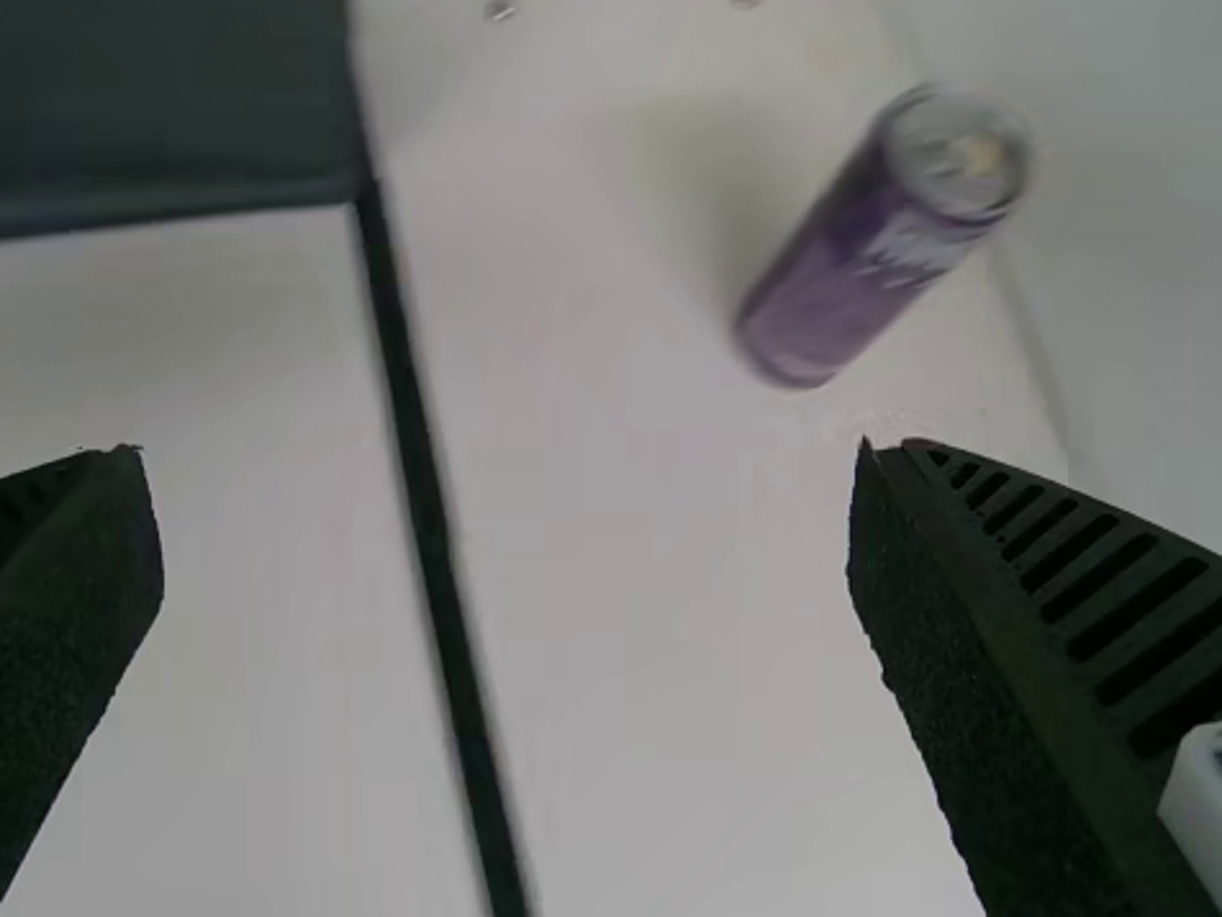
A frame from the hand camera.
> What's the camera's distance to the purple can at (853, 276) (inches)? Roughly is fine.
Its depth is about 15 inches.
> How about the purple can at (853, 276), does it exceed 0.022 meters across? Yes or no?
Yes
